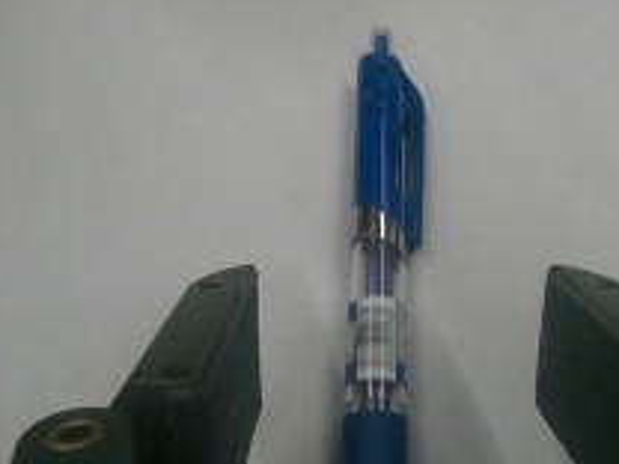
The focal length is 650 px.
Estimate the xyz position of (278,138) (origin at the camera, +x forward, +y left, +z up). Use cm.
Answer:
(15.5, 0.7, 2.2)

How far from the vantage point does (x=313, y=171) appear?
5.89 inches

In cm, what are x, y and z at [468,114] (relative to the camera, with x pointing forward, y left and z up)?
(15.6, -3.9, 2.8)

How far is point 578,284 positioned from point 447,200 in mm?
59

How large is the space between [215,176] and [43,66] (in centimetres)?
5.8

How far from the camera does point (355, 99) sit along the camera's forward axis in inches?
6.31

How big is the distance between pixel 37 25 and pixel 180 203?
72mm

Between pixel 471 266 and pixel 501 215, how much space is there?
1.5cm

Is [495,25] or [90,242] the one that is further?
[495,25]

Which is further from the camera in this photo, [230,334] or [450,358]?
[450,358]

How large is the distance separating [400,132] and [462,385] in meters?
0.058

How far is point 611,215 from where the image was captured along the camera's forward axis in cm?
14.0

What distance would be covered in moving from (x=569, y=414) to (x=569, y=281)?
0.018 m

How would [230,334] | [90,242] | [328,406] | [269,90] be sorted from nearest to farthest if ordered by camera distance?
[230,334] → [328,406] → [90,242] → [269,90]

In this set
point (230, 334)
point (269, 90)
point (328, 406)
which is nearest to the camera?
point (230, 334)

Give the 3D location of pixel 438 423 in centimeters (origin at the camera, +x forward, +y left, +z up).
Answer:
(11.8, -2.4, -3.6)

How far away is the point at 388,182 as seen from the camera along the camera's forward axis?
137mm

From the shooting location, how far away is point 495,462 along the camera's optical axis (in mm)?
114

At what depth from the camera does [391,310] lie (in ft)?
0.397

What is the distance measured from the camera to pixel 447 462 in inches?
4.50

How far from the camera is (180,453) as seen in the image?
2.65 inches

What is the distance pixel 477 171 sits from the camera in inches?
5.82

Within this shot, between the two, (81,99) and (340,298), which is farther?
(81,99)
